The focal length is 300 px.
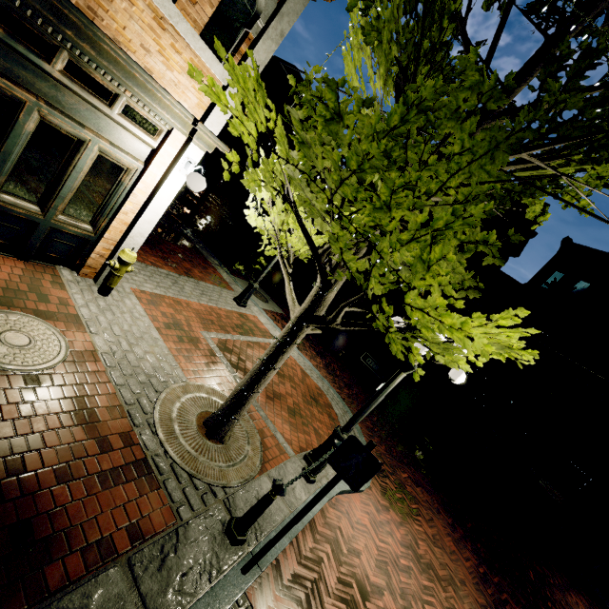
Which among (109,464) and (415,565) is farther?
(415,565)

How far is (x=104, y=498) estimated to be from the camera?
9.65 ft

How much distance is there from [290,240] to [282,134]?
2.54m

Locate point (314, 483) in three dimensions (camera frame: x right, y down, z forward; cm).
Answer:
(17, 308, 523)

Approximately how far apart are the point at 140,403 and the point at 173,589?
2.10 meters

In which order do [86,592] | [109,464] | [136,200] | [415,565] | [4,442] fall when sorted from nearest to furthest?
[86,592], [4,442], [109,464], [136,200], [415,565]

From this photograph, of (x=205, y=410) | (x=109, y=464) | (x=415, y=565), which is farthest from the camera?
(x=415, y=565)

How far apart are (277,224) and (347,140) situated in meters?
2.31

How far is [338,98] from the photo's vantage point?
208cm

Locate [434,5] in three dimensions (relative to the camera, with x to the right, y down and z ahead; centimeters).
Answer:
(110, -253, 257)

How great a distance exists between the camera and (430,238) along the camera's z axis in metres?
2.06

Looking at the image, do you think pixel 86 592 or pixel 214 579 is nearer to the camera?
pixel 86 592

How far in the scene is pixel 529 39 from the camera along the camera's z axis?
73.9 m

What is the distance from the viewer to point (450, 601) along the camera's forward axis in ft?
17.7

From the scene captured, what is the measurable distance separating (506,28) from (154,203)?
364 ft

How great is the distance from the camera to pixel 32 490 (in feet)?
8.61

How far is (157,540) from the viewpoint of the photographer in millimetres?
2934

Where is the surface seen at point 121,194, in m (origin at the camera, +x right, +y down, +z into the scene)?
(-3.07, -1.84, 5.10)

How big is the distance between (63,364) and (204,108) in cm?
432

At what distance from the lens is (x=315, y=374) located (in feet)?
32.1

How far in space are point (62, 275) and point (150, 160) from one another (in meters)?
2.43

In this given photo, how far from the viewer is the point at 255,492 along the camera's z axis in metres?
4.21

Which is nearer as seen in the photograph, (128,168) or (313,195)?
(313,195)
